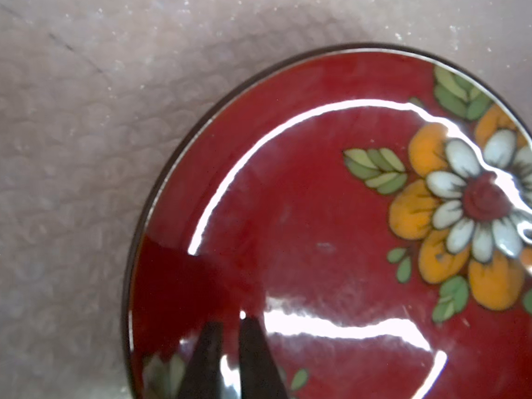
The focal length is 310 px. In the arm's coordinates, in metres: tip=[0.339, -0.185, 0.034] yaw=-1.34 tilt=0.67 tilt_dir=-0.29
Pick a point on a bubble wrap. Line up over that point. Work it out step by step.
Bubble wrap: at (29, 26)
Going straight down, the gripper lands at: (203, 309)
Offset right in the picture ≈ -0.060 m
Offset up in the picture ≈ 0.090 m
Picture right, in the arm's axes = (cos(yaw), sin(yaw)) = (cos(-1.34), sin(-1.34)) = (0.229, -0.973)
Picture up, in the arm's axes = (-sin(yaw), cos(yaw)) = (0.973, 0.229)
Move = offset right × picture right + offset up × picture up = -0.060 × (0.229, -0.973) + 0.090 × (0.973, 0.229) = (0.074, 0.079) m
Goal = tip + move = (0.339, -0.185) + (0.074, 0.079) = (0.413, -0.106) m
Distance to move = √(0.074² + 0.079²) = 0.108 m
Lined up to begin with (within 0.02 m)? 0.108 ≥ 0.02, so no
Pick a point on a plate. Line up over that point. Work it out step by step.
Plate: at (349, 203)
Going straight down, the gripper lands at: (203, 309)
Offset right in the picture ≈ 0.053 m
Offset up in the picture ≈ 0.036 m
Picture right, in the arm's axes = (cos(yaw), sin(yaw)) = (cos(-1.34), sin(-1.34)) = (0.229, -0.973)
Picture up, in the arm's axes = (-sin(yaw), cos(yaw)) = (0.973, 0.229)
Move = offset right × picture right + offset up × picture up = 0.053 × (0.229, -0.973) + 0.036 × (0.973, 0.229) = (0.047, -0.043) m
Goal = tip + move = (0.339, -0.185) + (0.047, -0.043) = (0.386, -0.228) m
Distance to move = √(0.047² + (-0.043)²) = 0.064 m
Lined up to begin with (within 0.02 m)? 0.064 ≥ 0.02, so no
